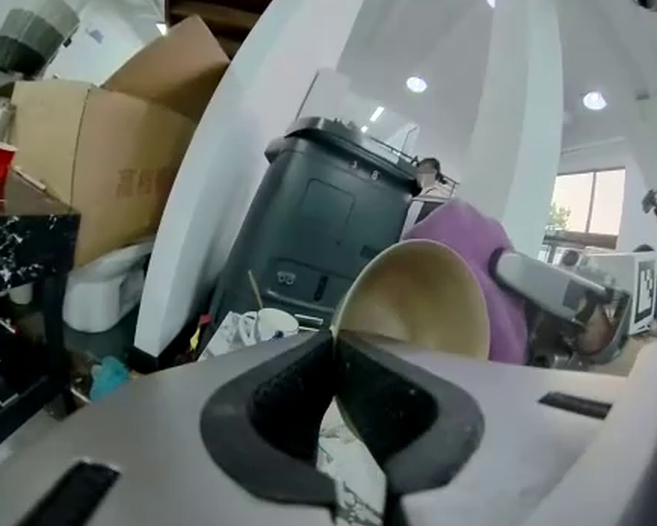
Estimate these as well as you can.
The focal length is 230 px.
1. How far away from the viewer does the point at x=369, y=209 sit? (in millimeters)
720 mm.
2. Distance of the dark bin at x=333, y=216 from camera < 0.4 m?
Nope.
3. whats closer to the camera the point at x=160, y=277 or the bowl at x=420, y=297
The bowl at x=420, y=297.
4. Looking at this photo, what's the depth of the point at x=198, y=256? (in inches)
30.7 in.
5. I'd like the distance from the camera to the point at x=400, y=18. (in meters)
2.053 m.
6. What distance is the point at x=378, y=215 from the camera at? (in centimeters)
73.7 cm.
